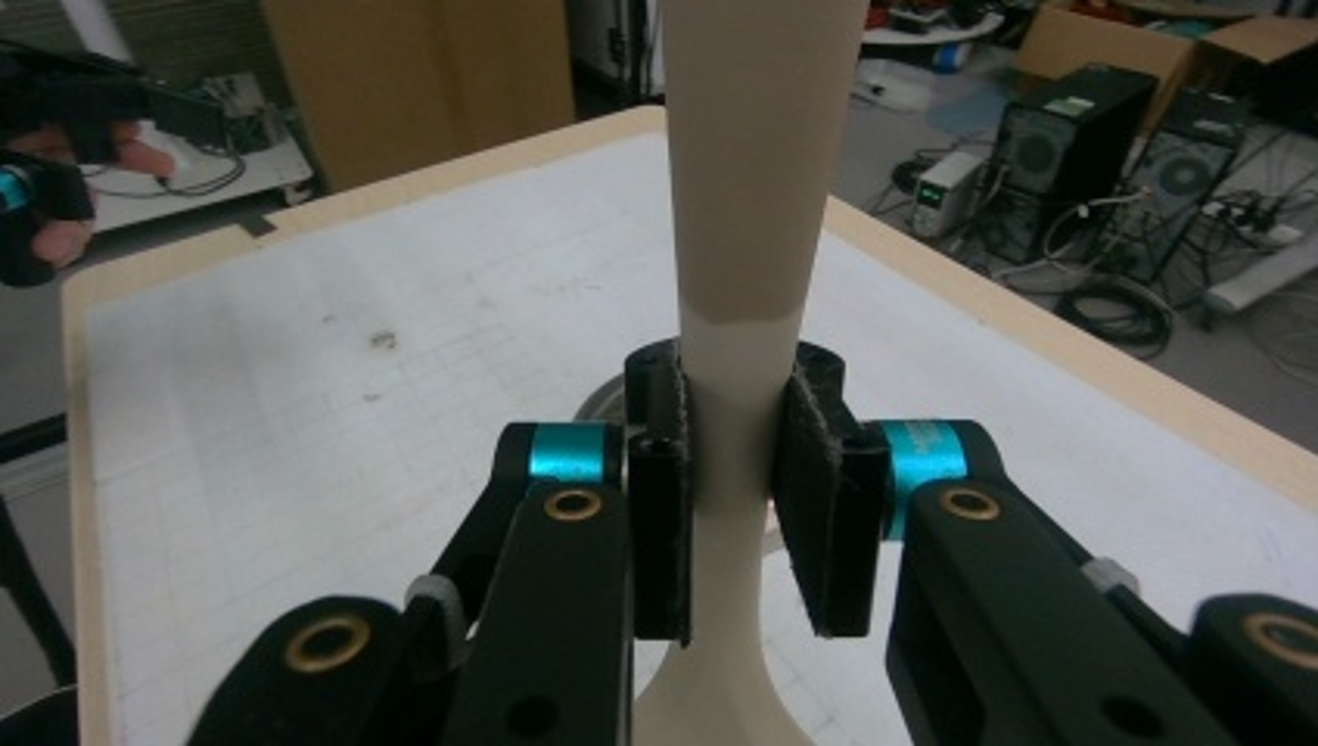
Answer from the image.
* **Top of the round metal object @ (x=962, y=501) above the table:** 0.222 m.
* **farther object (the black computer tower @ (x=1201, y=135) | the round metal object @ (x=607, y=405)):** The black computer tower.
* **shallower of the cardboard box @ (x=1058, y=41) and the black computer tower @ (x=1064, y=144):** The black computer tower.
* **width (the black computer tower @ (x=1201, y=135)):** 0.141 m.
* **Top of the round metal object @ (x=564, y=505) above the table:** 0.223 m.
